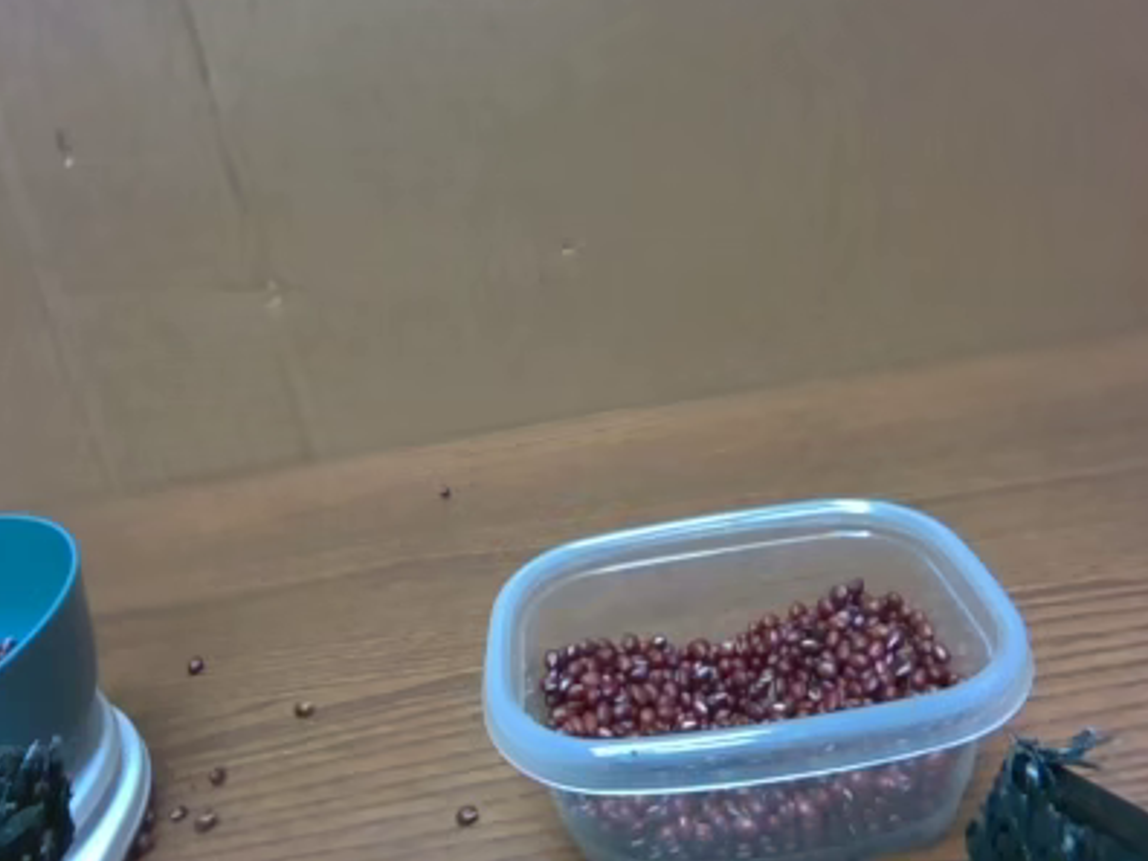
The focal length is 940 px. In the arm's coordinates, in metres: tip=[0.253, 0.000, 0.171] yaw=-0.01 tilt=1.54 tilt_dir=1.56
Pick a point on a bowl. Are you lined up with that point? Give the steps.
Bowl: pixel (850, 775)
Spot straight below the gripper: below the picture
Error right in the picture ~ 0.066 m
Error up in the picture ~ 0.125 m
Picture right, in the arm's axes = (cos(yaw), sin(yaw)) = (cos(-0.01), sin(-0.01)) = (1.000, -0.010)
Picture up, in the arm's axes = (-sin(yaw), cos(yaw)) = (0.010, 1.000)
Move = error right * picture right + error up * picture up = 0.066 * (1.000, -0.010) + 0.125 * (0.010, 1.000) = (0.067, 0.124) m
New position = tip + move = (0.253, 0.000) + (0.067, 0.124) = (0.320, 0.124) m
Length of the move = sqrt(0.067**2 + 0.124**2) = 0.141 m
Lined up (within 0.02 m)? 0.141 >= 0.02, so no
